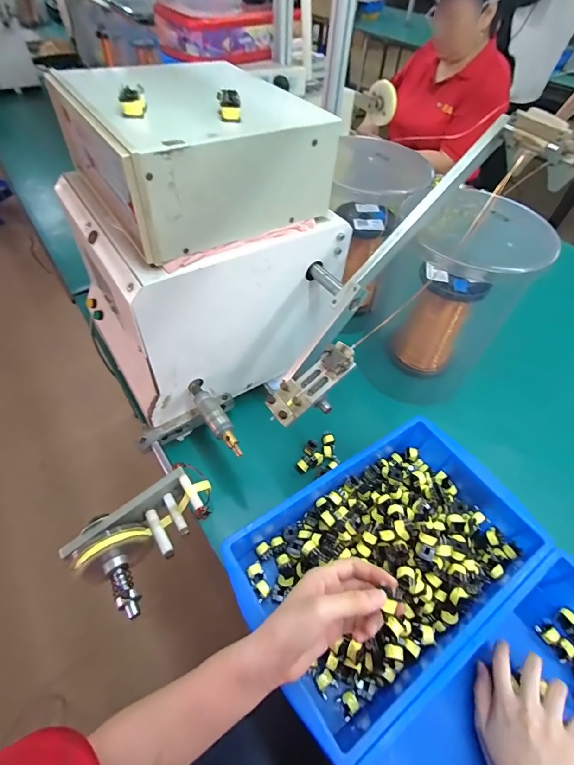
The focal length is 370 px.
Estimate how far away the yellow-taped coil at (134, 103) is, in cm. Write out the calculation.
Opposite edges: (128, 85), (128, 118)
True size ≈ 3.3 cm
Apparent size = 118 - 85 = 33 px
Distance from the camera = focal length * true size / apparent size = 370 * 3.3 / 33 = 37.0 cm
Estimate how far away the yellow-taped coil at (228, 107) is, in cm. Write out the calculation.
Opposite edges: (228, 89), (228, 122)
True size ≈ 3.4 cm
Apparent size = 122 - 89 = 33 px
Distance from the camera = focal length * true size / apparent size = 370 * 3.4 / 33 = 38.1 cm
